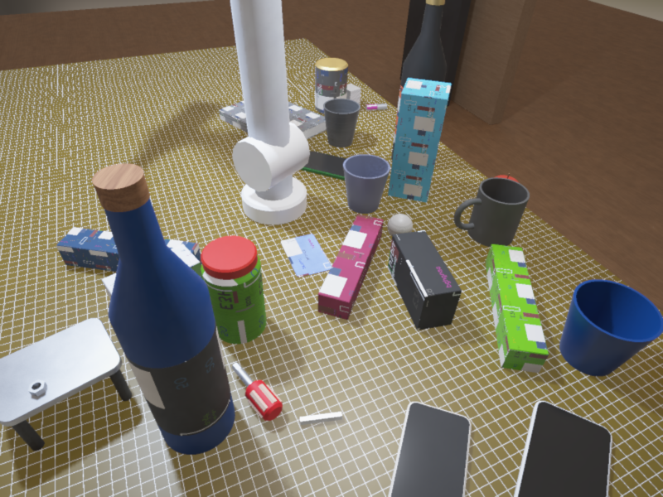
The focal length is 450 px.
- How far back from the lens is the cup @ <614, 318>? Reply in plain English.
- 54.4 centimetres from the camera.
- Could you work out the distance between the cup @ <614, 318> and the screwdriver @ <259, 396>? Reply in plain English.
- Roughly 43.2 centimetres in a straight line.
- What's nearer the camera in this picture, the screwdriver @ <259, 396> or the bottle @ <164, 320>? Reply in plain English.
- The bottle, it seems.
